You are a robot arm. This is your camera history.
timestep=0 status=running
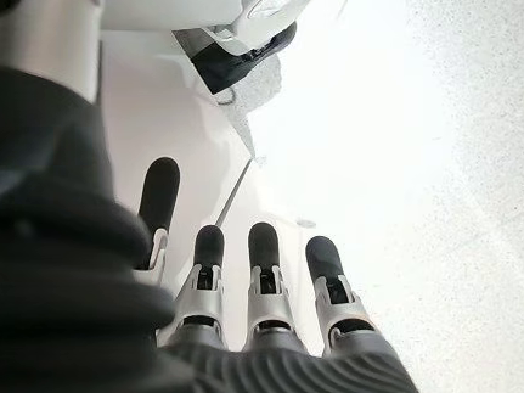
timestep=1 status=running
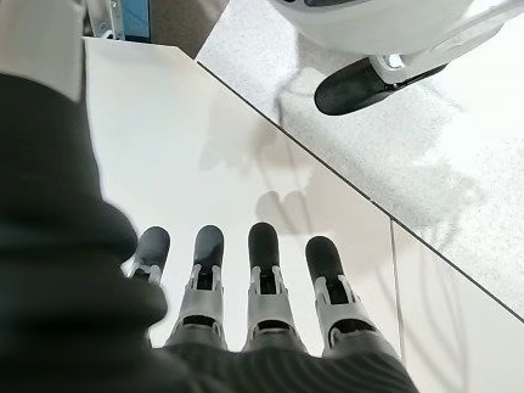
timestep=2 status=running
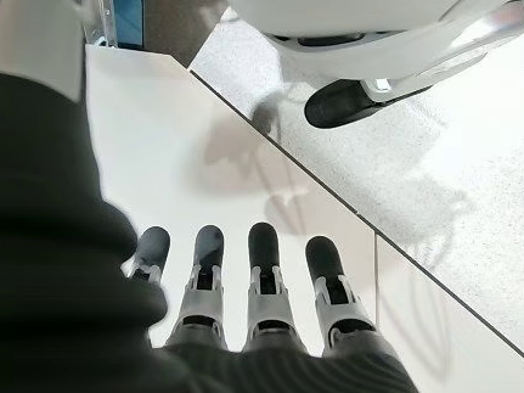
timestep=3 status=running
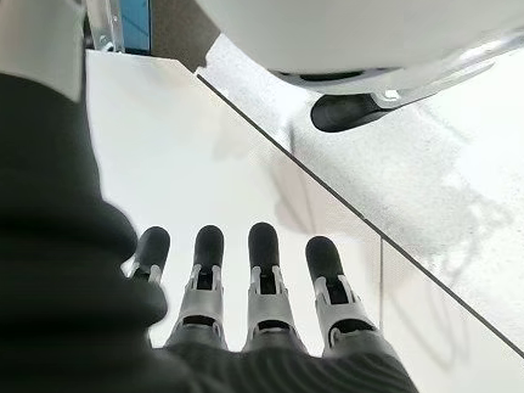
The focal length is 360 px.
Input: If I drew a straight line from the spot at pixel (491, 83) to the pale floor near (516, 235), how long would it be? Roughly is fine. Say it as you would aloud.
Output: Twenty-three centimetres
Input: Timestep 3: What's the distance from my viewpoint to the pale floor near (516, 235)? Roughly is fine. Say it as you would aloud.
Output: Fifty-nine centimetres
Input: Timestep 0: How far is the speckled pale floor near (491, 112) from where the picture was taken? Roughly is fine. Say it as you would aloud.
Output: Fifty-eight centimetres
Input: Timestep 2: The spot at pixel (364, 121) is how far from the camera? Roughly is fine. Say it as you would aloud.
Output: Sixty-three centimetres
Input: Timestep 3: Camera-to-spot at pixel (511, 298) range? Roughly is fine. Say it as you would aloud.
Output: Sixty-one centimetres
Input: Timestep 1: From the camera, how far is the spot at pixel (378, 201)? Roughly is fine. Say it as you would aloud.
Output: Sixty-five centimetres
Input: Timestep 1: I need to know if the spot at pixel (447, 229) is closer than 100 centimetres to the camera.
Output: Yes
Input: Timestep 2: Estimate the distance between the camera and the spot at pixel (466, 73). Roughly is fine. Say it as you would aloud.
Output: Fifty-seven centimetres
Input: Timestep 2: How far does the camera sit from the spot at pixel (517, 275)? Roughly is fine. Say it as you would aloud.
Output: Sixty-one centimetres
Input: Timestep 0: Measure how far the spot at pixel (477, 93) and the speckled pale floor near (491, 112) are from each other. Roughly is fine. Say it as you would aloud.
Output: Four centimetres
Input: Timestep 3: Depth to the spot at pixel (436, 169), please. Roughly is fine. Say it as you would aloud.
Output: Sixty-one centimetres
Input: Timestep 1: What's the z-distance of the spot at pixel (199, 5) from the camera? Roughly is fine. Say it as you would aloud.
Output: Sixty-four centimetres
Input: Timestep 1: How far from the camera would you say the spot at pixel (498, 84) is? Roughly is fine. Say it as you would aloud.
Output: Fifty-six centimetres
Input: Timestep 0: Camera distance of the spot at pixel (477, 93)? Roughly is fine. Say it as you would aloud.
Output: Fifty-seven centimetres
